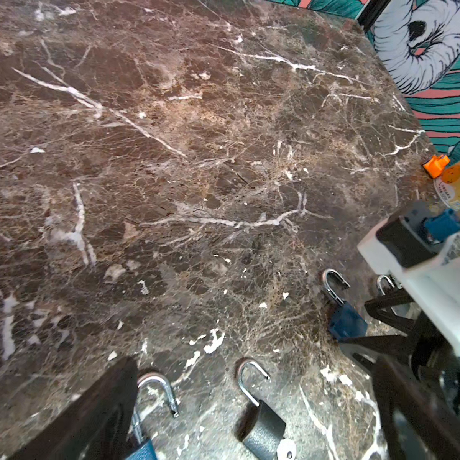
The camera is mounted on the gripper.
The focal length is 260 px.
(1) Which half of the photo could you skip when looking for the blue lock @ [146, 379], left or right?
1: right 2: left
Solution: 1
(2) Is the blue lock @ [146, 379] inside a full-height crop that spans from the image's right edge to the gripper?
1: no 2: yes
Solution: 1
